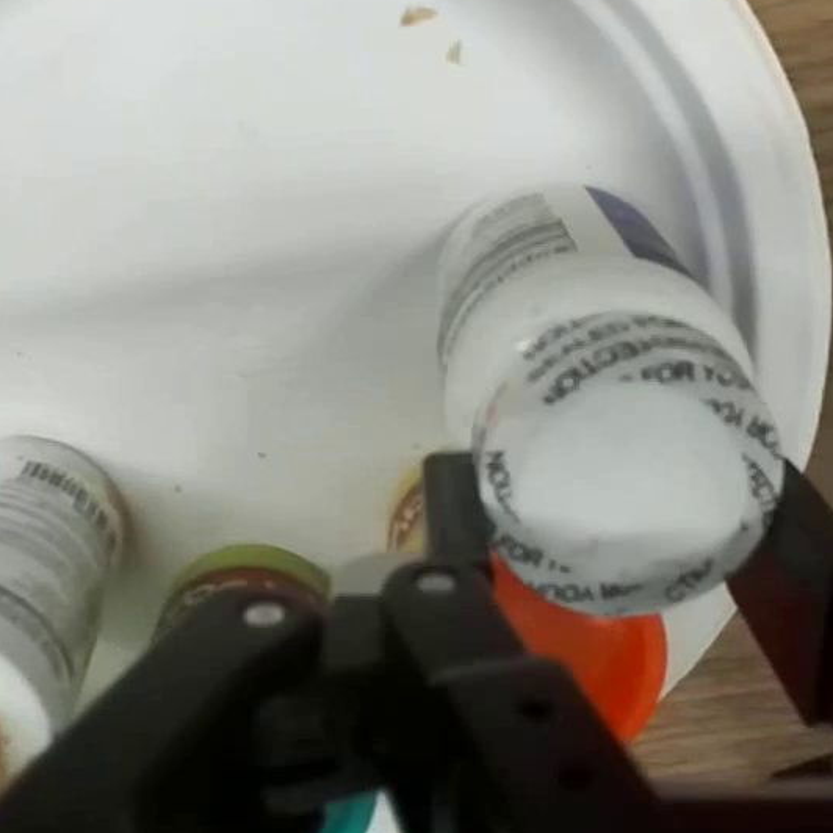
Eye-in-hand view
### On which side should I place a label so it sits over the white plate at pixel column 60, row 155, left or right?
left

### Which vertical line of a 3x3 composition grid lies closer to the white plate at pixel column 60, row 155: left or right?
left

